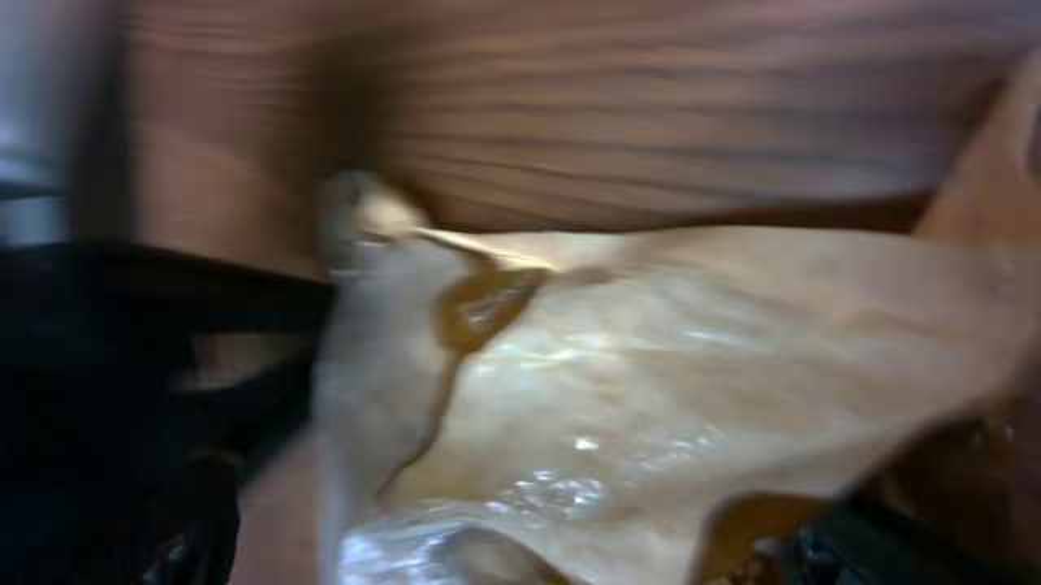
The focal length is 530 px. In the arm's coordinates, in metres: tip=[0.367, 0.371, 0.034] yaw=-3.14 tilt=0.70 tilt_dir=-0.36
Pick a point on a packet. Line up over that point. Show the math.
Packet: pixel (653, 374)
Where the gripper would land: (597, 427)
Gap right in the picture ≈ 0.011 m
Gap up in the picture ≈ 0.014 m
Picture right, in the arm's axes = (cos(yaw), sin(yaw)) = (cos(-3.14), sin(-3.14)) = (-1.000, -0.002)
Picture up, in the arm's axes = (-sin(yaw), cos(yaw)) = (0.002, -1.000)
Move = gap right × picture right + gap up × picture up = 0.011 × (-1.000, -0.002) + 0.014 × (0.002, -1.000) = (-0.011, -0.014) m
Goal = tip + move = (0.367, 0.371) + (-0.011, -0.014) = (0.356, 0.357) m
Distance to move = √((-0.011)² + (-0.014)²) = 0.018 m
Lined up to begin with (within 0.02 m)? 0.018 < 0.02, so yes
